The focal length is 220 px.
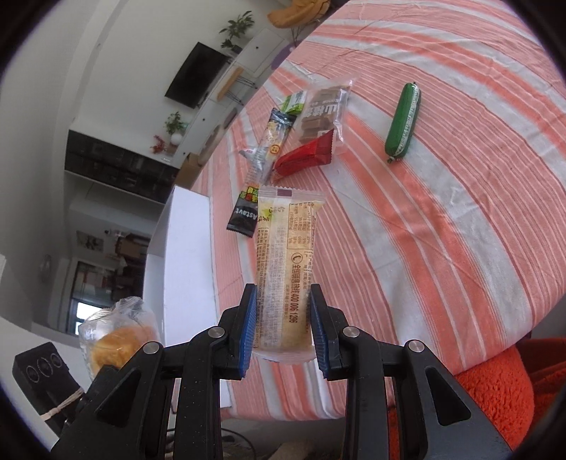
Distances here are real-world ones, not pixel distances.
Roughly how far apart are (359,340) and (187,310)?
36.2 cm

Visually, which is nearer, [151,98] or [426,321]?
[426,321]

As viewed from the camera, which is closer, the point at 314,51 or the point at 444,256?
the point at 444,256

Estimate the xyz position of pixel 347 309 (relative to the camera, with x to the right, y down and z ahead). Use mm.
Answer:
(61, 68, 185)

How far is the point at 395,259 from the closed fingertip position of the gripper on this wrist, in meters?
0.102

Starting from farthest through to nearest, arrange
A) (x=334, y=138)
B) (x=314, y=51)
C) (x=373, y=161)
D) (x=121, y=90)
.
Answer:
(x=121, y=90), (x=314, y=51), (x=334, y=138), (x=373, y=161)

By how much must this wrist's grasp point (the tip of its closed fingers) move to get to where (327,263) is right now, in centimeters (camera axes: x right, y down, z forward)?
(4.7, -0.7, 8.8)

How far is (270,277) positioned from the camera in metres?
0.118

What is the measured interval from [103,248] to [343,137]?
17.861ft

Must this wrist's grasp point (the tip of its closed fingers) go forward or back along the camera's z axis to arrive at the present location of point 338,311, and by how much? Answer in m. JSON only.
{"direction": "back", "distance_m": 0.036}

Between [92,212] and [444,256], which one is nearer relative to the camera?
[444,256]

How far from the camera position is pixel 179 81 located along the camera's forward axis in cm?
210.1

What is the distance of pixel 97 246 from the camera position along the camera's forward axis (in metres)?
3.699

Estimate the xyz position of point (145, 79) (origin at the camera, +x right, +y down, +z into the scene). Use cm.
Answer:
(-178.9, -206.0, 193.1)

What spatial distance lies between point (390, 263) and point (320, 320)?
0.359ft

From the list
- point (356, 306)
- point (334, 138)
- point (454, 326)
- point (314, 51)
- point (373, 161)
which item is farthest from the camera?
point (314, 51)

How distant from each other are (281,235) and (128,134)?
3553 mm

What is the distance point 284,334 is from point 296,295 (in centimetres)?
2.2

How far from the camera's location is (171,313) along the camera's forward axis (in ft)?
1.085

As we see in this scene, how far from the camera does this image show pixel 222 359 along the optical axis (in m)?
0.070

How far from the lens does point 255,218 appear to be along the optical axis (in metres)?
0.336

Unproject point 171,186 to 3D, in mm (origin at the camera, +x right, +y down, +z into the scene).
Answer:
(-1781, -778, 3204)

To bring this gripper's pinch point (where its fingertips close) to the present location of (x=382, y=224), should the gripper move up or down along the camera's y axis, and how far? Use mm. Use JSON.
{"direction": "up", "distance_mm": 45}

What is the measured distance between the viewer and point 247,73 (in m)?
2.121

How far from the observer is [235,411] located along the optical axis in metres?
0.254

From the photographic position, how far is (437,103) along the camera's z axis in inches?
5.93

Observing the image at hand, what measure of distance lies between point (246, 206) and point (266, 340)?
25.1 centimetres
